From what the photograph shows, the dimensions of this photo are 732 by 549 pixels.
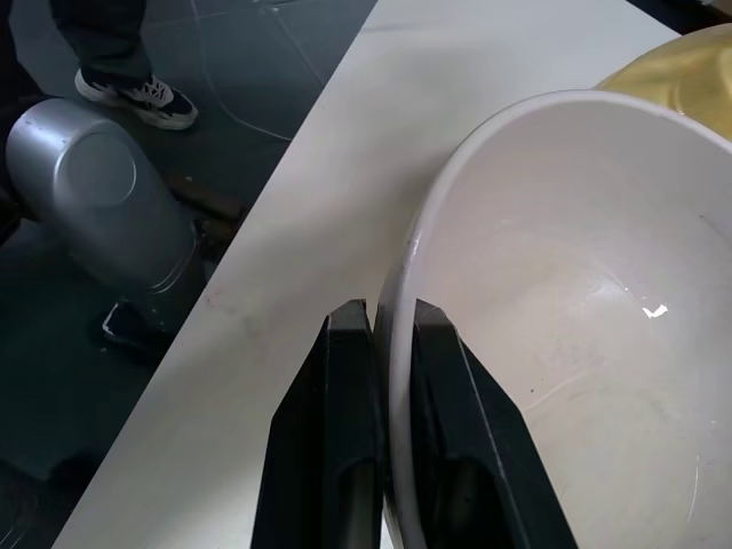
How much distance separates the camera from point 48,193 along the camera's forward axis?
0.339 m

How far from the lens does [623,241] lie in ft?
0.476

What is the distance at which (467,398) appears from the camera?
0.065m

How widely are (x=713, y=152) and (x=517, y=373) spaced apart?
0.080m

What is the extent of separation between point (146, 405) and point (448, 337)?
0.612 ft

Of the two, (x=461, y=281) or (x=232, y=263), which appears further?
(x=232, y=263)

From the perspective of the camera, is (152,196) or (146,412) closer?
(146,412)

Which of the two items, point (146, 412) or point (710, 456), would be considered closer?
point (710, 456)

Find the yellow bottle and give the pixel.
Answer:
[687,63]

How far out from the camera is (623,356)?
5.58 inches

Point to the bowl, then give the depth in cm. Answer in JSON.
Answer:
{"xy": [573, 333], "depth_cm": 13.9}

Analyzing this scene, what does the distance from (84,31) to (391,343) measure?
1073mm

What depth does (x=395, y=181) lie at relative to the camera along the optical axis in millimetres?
316

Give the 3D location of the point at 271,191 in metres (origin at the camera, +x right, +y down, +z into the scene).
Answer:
(-0.056, -0.052, 0.285)

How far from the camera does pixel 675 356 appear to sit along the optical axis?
145 millimetres

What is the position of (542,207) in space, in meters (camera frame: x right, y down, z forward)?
(0.054, -0.020, 0.133)

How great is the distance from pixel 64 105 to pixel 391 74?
259mm

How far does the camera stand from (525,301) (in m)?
0.136

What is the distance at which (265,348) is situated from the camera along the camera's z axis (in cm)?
24.0
